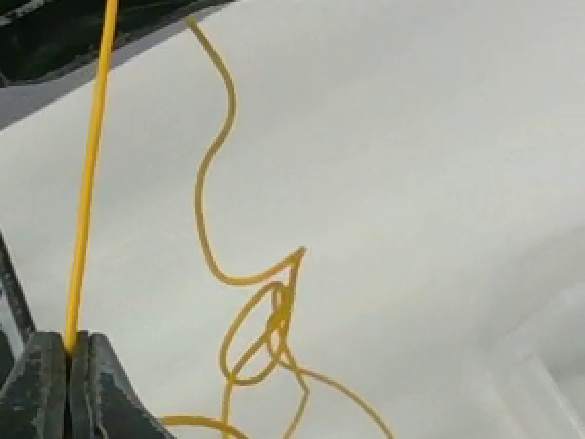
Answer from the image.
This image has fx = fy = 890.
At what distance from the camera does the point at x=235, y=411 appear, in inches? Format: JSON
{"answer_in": 22.3}

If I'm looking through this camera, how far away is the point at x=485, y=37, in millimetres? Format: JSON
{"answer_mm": 679}

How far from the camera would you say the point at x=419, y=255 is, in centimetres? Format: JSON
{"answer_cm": 60.3}

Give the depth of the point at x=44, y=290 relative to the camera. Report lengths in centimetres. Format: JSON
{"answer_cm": 63.7}

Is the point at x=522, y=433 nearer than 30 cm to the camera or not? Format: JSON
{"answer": false}

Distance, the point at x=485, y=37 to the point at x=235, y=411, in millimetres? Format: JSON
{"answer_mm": 320}

